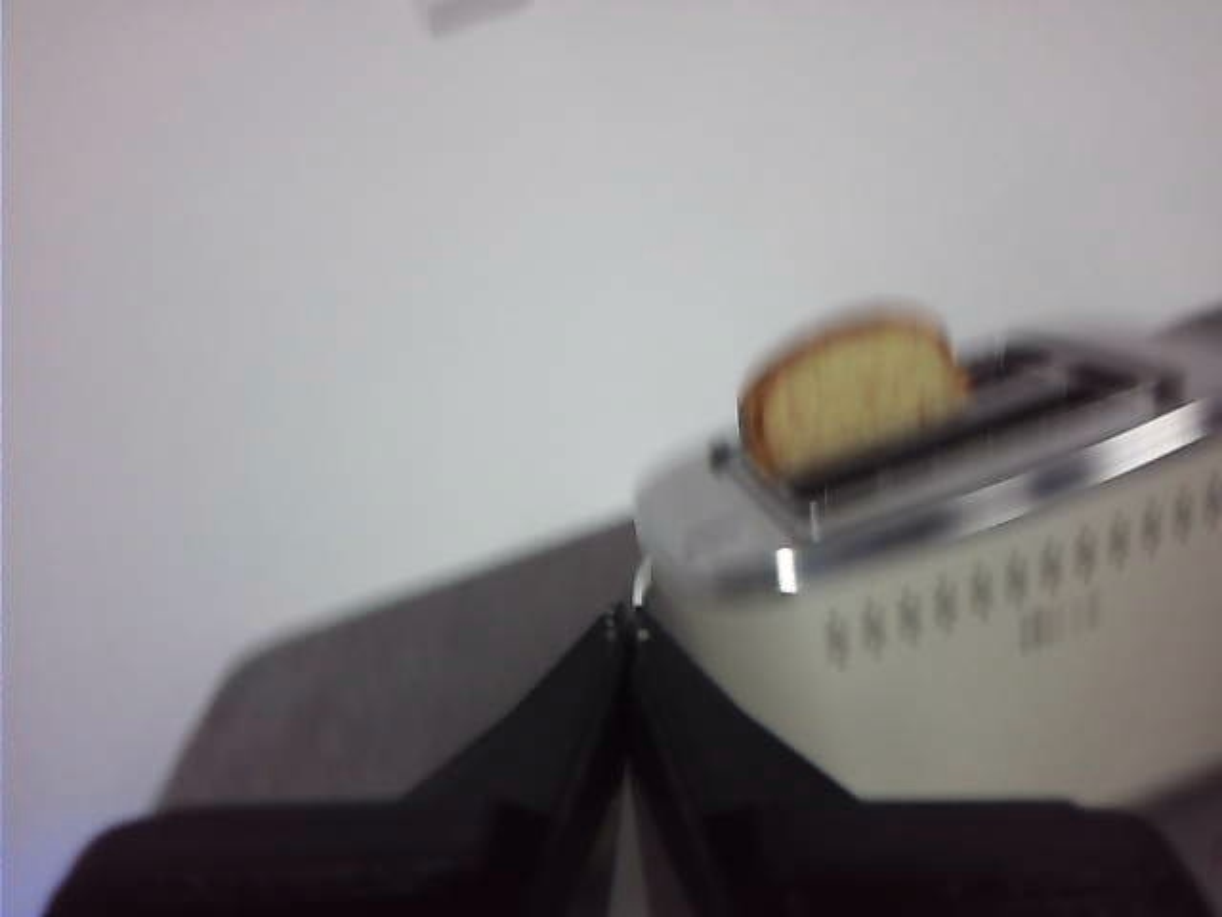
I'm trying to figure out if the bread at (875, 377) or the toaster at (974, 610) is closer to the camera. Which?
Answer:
The toaster.
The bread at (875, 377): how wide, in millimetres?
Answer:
Around 55 millimetres.
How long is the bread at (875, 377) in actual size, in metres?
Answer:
Around 0.098 metres.
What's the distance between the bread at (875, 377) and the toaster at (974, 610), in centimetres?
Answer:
Around 12.1 centimetres.
